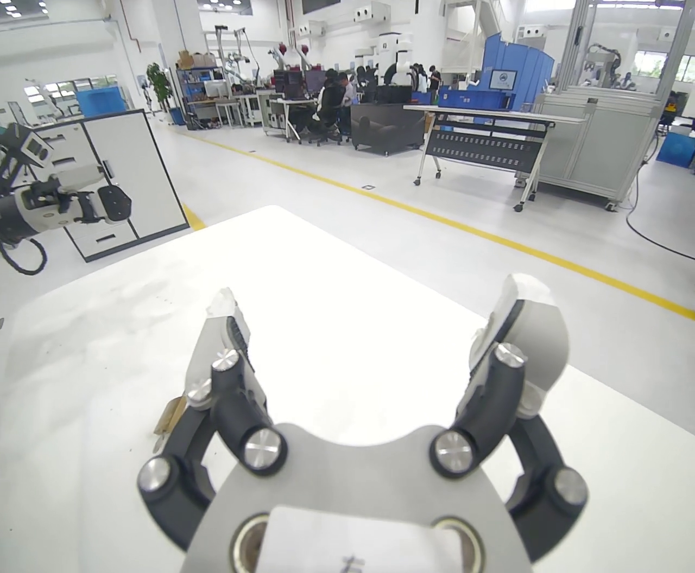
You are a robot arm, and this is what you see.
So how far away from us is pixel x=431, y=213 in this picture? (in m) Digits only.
2.292
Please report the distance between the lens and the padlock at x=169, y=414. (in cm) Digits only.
27.8
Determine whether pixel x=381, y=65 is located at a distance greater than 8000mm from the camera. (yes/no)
no
